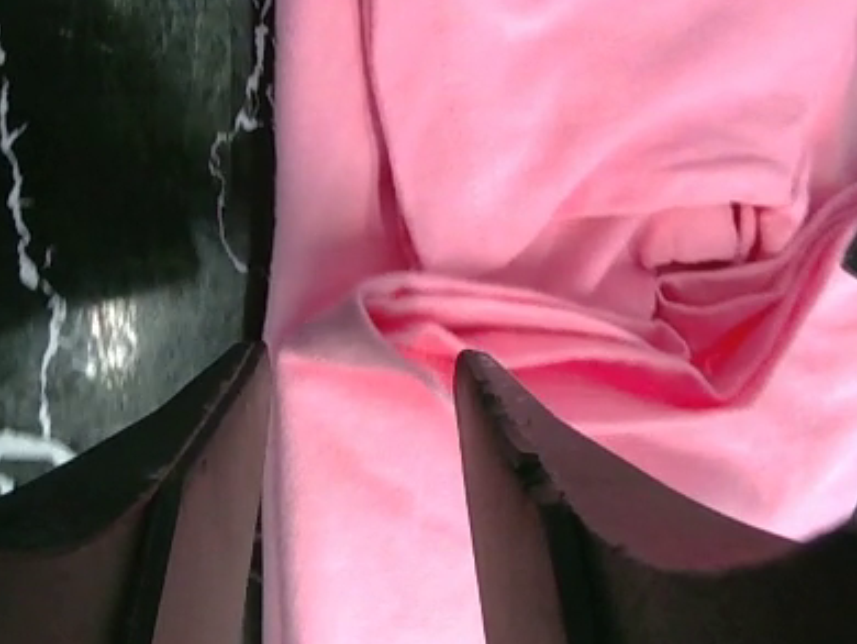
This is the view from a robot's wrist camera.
[request] Where is the pink cloth at column 644, row 1 left-right relative to the gripper fingers, and how far (cm)? Digits only. Use signs: + is right.
[reply] 5.8
[request] Would moving the gripper 10 cm in its pointing direction leave it still before the pink cloth at column 644, row 1? (yes/no)
[reply] No.
